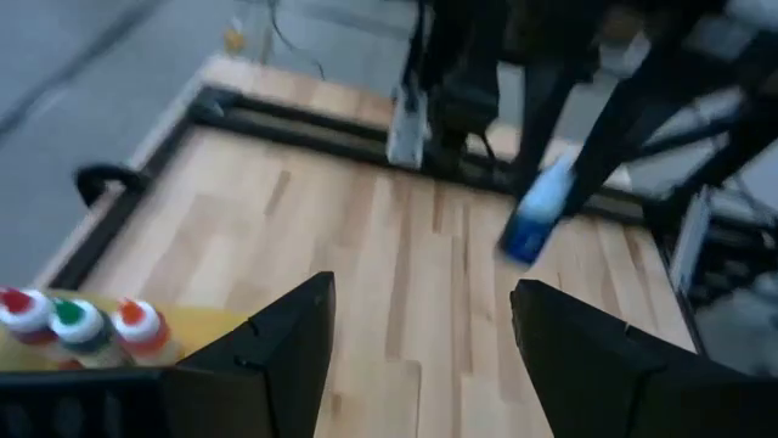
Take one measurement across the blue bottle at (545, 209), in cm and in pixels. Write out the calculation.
Real span ≈ 1.6 cm
Endpoints: (523, 198), (559, 217)
Span in pixels = sqrt((559 - 523)^2 + (217 - 198)^2) = 41 px
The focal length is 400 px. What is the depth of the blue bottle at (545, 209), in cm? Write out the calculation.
Depth = focal length * real span / span in pixels = 400 * 1.6 / 41 = 15.6 cm
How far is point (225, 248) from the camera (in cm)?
45.8
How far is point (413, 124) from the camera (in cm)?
63.3
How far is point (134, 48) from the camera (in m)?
1.959
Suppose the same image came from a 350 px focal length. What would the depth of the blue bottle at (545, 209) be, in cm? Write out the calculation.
Depth = focal length * real span / span in pixels = 350 * 1.6 / 41 = 13.7 cm
